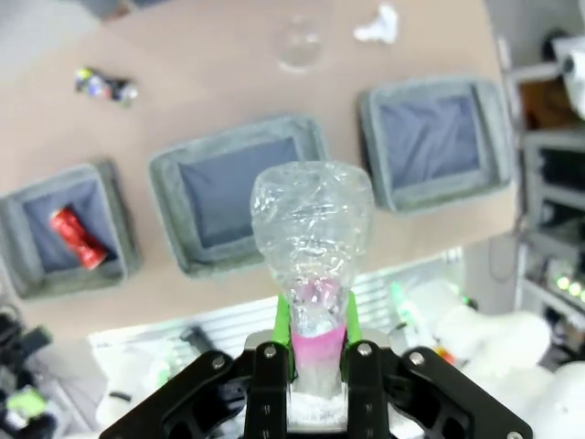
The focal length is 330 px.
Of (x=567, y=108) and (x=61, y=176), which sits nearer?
(x=61, y=176)

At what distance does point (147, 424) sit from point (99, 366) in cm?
209.3

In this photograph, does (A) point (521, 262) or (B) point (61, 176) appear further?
(A) point (521, 262)

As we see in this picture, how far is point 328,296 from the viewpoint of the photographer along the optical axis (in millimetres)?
118

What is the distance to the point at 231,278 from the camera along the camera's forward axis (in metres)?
0.635

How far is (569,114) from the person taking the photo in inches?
52.10

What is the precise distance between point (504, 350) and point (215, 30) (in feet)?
2.558

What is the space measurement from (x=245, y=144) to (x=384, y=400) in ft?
1.727

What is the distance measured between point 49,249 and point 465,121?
2.919ft

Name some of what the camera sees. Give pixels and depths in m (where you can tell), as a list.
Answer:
- clear plastic bottle [312, 234]
- crushed red can [77, 238]: 0.526 m

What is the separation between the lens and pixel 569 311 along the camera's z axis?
4.353ft

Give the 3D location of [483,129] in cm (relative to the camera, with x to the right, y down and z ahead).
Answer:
(39.1, -20.2, 58.9)

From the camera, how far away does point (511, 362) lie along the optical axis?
488mm

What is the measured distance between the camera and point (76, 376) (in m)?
1.687

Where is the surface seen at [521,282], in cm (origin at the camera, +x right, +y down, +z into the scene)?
(146.8, 34.4, 177.7)

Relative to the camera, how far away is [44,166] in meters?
0.526

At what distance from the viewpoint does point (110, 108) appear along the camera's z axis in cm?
52.0

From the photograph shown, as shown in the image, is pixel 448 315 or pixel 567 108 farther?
pixel 567 108
